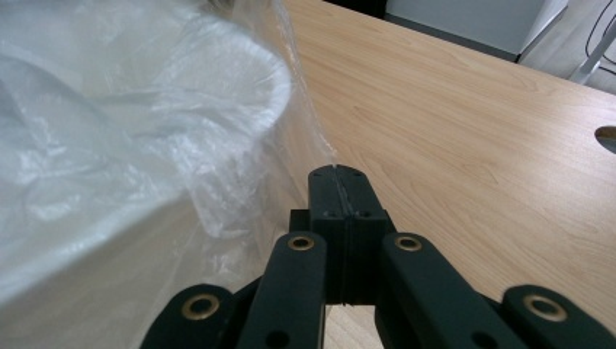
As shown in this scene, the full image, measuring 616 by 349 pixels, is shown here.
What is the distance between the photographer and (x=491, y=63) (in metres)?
0.401

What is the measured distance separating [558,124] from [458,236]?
0.636 feet

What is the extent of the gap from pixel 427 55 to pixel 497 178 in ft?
0.701

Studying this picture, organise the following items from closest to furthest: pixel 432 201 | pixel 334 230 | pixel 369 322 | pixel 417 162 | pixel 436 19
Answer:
1. pixel 334 230
2. pixel 369 322
3. pixel 432 201
4. pixel 417 162
5. pixel 436 19

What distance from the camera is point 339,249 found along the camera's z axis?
0.261 feet

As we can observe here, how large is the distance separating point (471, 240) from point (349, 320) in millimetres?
111

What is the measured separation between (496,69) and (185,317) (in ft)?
1.487

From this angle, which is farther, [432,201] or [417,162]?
[417,162]

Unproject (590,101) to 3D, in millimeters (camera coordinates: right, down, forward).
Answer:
(313, -81, 347)

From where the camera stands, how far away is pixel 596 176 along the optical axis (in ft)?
0.901

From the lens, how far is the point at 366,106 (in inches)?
13.52

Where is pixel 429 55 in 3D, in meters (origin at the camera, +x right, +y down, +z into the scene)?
(0.162, -0.156, 0.416)

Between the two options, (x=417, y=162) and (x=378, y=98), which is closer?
(x=417, y=162)

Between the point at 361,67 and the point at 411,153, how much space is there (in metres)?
0.157

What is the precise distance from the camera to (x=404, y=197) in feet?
0.860

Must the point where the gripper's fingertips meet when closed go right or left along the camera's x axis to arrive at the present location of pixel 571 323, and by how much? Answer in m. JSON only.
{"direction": "right", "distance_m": 0.033}

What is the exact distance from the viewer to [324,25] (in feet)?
1.576

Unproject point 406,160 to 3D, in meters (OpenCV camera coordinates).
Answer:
(0.091, -0.012, 0.290)

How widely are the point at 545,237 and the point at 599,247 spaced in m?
0.036

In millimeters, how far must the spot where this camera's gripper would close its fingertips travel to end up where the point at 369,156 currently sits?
189

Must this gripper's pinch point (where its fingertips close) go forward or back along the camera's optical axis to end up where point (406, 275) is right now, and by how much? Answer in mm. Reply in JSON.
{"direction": "back", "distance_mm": 52}

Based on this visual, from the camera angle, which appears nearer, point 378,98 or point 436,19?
point 378,98

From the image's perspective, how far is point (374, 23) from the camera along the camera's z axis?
1.586 ft

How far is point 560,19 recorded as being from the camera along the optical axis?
187.6 centimetres

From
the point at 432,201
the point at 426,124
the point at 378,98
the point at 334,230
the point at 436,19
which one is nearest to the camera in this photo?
the point at 334,230

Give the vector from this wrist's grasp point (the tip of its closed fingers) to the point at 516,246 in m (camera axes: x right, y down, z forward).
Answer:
(0.145, 0.047, 0.118)

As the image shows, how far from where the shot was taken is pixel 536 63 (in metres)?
1.562
